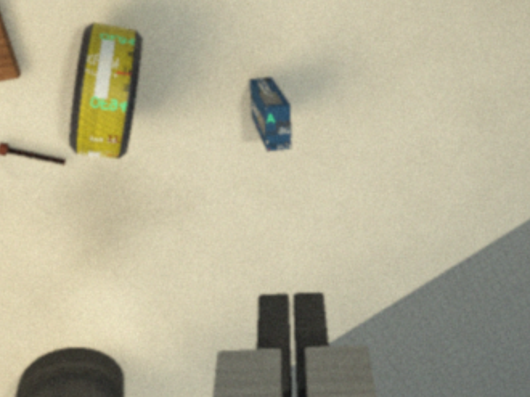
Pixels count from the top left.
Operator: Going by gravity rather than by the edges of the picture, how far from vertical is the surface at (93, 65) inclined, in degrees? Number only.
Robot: 51
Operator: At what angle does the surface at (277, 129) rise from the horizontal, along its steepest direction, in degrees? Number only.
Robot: 0
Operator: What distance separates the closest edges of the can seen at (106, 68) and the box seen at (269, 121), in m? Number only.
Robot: 0.08
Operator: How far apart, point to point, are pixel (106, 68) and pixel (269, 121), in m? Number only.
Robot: 0.11
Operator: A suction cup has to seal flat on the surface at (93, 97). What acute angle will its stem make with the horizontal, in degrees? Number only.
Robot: 77
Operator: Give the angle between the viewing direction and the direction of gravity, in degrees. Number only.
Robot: 31
